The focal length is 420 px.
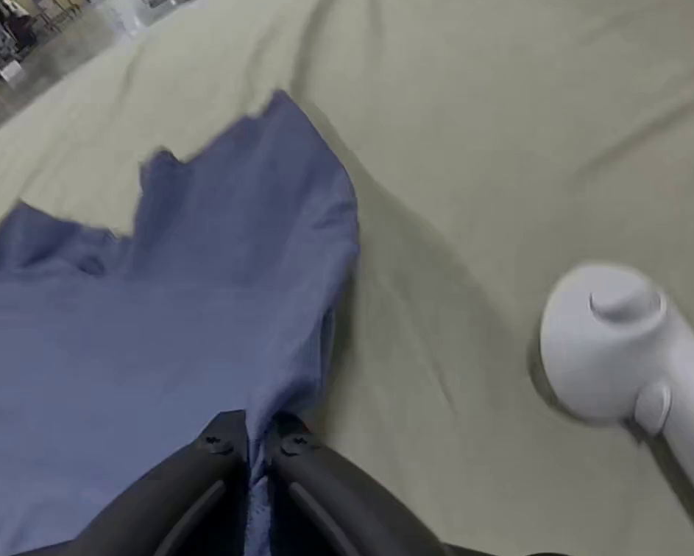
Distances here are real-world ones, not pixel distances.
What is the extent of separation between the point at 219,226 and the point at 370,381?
13.7cm

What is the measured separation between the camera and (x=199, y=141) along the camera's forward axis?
0.353 m

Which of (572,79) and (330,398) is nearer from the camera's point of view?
(330,398)

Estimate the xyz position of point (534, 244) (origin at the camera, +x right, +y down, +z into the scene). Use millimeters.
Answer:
(101, -16, 213)

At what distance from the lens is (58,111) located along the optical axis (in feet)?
1.934

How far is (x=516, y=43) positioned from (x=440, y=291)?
0.249 metres

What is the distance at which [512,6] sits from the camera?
1.139 ft

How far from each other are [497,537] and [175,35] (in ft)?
2.572

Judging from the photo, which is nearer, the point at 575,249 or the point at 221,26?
the point at 575,249

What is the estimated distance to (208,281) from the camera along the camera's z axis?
203mm

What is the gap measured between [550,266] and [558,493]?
10.9 cm

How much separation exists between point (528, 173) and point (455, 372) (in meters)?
0.131

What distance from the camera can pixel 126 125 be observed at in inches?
17.17

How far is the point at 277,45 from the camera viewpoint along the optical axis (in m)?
0.432

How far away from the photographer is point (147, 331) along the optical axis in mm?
190

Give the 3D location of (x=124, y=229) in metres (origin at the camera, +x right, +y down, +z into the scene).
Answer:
(-0.183, -0.039, 0.311)

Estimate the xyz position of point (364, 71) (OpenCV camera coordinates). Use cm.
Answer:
(2.2, -18.2, 34.5)

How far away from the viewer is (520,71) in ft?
0.959

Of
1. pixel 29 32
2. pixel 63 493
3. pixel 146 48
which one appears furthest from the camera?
pixel 29 32

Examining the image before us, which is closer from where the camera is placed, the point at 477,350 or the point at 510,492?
the point at 510,492

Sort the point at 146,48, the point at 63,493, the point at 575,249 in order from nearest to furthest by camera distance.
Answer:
1. the point at 63,493
2. the point at 575,249
3. the point at 146,48

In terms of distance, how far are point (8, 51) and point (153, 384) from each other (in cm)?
706.8

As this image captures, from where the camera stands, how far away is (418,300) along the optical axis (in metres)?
0.215
